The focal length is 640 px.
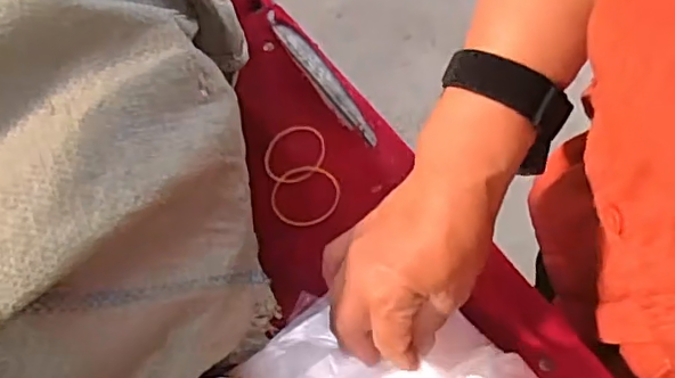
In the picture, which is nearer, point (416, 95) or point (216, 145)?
point (216, 145)

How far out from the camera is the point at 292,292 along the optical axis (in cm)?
44.8

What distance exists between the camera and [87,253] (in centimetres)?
30.7

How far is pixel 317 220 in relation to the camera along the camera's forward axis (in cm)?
47.5

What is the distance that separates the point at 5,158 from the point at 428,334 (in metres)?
0.251

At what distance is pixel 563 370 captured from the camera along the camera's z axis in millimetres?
414

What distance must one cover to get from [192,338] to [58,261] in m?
0.097

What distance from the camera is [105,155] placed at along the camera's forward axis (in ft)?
1.094

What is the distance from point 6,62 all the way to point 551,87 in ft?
0.940

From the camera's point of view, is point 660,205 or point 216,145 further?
point 216,145

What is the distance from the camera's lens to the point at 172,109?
37.0 centimetres

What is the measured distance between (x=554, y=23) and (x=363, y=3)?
3.706ft

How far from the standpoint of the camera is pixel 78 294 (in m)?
0.324

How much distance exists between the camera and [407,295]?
343 mm

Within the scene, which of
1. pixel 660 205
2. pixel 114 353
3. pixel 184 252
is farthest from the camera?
pixel 184 252

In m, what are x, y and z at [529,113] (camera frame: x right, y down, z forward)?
(0.099, -0.039, 0.328)

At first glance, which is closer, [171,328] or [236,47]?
[171,328]

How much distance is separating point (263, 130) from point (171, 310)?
0.620ft

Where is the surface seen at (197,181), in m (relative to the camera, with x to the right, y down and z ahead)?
(-0.079, -0.004, 0.363)

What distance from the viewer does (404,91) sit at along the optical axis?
1.305 metres

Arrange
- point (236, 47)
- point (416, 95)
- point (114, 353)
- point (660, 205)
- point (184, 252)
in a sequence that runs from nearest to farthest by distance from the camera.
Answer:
point (660, 205)
point (114, 353)
point (184, 252)
point (236, 47)
point (416, 95)

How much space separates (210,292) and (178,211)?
51 millimetres

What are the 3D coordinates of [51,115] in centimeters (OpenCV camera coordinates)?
(-15.5, -4.0, 34.8)
